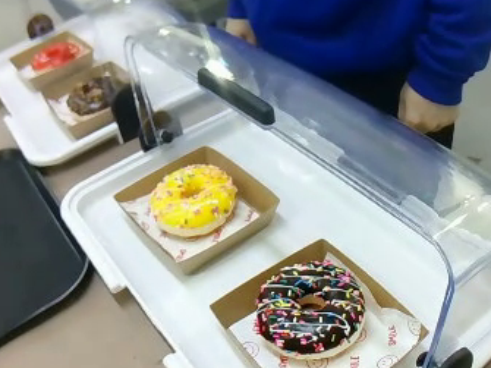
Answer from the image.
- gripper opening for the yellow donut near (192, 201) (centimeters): 9
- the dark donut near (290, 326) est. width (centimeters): 9
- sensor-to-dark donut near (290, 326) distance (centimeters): 43
